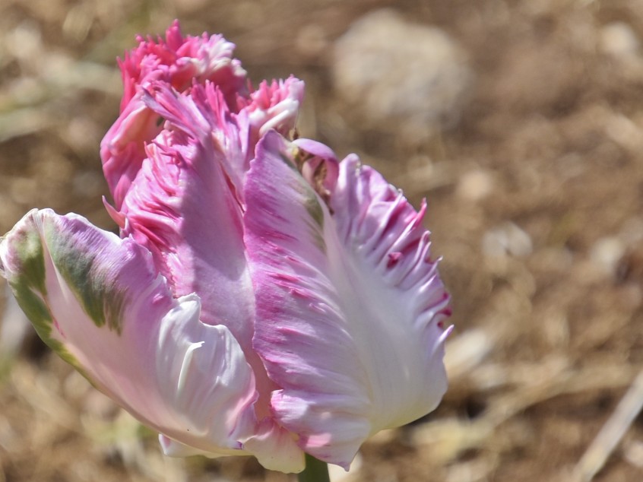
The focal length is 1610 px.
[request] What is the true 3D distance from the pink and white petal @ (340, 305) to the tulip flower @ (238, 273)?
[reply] 19 mm
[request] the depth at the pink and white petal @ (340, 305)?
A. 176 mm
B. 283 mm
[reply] B
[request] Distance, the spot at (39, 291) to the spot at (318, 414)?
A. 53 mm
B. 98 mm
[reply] A
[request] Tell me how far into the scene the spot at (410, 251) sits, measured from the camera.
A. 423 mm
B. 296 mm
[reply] B
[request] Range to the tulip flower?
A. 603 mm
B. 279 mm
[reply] B
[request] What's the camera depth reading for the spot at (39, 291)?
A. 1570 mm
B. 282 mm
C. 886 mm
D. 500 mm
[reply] B
